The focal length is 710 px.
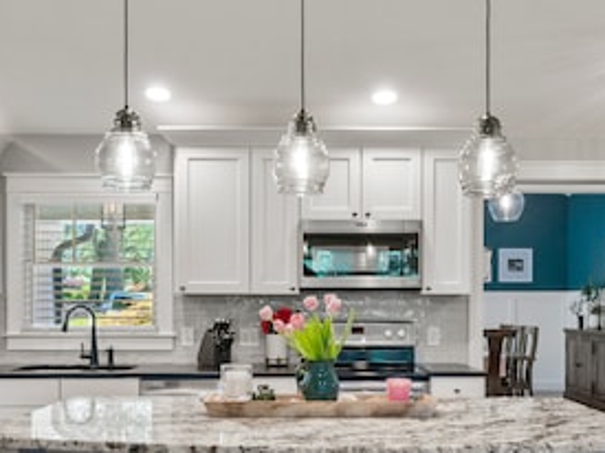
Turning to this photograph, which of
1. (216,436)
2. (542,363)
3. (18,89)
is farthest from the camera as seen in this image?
(542,363)

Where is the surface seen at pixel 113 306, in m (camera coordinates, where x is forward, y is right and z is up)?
(5.06, -1.33, -0.58)

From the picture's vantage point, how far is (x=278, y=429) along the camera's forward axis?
7.33 feet

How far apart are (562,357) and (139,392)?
7.88 meters

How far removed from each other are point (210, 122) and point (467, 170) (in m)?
2.71

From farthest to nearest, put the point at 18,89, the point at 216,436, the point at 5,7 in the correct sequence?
the point at 18,89, the point at 5,7, the point at 216,436

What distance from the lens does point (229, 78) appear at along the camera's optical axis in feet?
14.0

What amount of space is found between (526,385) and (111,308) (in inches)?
188

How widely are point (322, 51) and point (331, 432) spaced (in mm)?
2428

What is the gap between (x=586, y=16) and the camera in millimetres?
3667

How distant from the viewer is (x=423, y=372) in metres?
4.29

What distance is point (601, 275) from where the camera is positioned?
9198mm

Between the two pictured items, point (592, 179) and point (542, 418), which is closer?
point (542, 418)

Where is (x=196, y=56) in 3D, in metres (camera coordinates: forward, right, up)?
(4.08, -0.57, 0.92)

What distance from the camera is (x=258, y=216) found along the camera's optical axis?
4739mm

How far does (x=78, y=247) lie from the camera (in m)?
5.11

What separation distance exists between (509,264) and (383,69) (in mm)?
7209

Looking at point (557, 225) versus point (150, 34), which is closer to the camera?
point (150, 34)

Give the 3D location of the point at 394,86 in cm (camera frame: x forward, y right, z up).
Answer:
(436, 56, 82)

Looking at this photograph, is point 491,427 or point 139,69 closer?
point 491,427

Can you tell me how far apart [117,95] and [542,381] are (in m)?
8.11

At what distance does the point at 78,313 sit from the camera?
5035mm

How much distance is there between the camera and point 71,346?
497 cm
